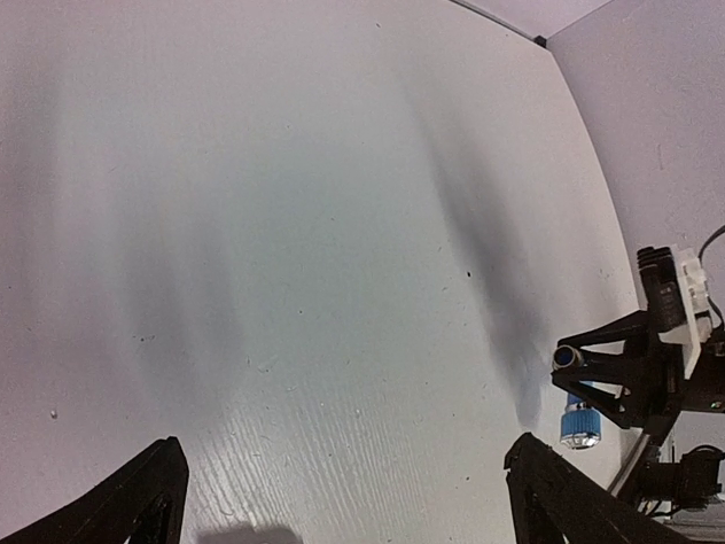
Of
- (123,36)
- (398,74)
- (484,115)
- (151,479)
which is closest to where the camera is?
(151,479)

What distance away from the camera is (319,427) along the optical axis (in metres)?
0.22

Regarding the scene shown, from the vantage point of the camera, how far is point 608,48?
541 mm

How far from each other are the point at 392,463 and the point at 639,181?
633mm

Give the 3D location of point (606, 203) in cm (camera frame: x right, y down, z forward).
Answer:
(40.8, -11.2, 56.1)

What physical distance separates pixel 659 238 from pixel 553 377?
0.47 m

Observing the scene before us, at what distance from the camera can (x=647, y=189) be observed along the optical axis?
55.0cm

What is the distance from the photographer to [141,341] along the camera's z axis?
17.5cm

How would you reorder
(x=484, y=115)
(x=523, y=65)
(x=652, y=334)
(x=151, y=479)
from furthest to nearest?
(x=523, y=65), (x=484, y=115), (x=652, y=334), (x=151, y=479)

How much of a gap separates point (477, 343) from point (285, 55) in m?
0.27

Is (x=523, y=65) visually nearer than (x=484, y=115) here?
No

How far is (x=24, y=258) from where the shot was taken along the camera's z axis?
0.478 ft

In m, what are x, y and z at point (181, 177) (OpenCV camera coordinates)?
(-0.103, -0.054, 0.203)

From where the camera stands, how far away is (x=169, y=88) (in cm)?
20.6

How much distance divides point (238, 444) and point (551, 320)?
12.96 inches

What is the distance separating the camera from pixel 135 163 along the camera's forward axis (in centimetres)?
18.9

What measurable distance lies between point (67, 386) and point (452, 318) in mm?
261

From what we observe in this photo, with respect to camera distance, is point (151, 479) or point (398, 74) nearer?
point (151, 479)

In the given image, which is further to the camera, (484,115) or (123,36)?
(484,115)

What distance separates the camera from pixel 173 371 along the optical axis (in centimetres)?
18.0

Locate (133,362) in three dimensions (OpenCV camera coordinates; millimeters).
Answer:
(-115, 46, 170)

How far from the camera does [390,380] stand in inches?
9.95

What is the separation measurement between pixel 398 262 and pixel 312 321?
0.08m
